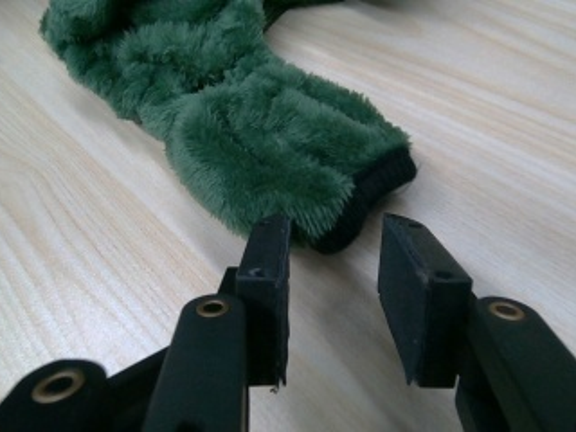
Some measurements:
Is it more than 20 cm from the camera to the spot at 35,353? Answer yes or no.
no
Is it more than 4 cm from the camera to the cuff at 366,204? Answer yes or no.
yes
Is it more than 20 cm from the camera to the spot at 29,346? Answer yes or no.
no
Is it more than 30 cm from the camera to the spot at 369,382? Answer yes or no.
no
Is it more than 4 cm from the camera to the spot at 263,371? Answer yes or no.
yes
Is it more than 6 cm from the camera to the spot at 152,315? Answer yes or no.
yes
